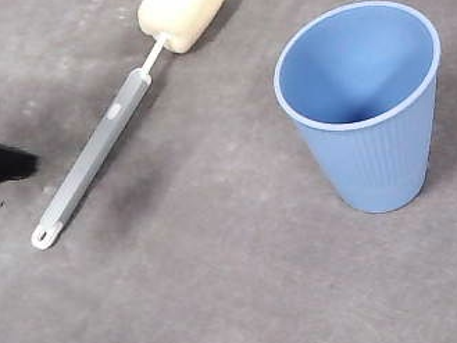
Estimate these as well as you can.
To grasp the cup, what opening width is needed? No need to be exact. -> 8 cm.
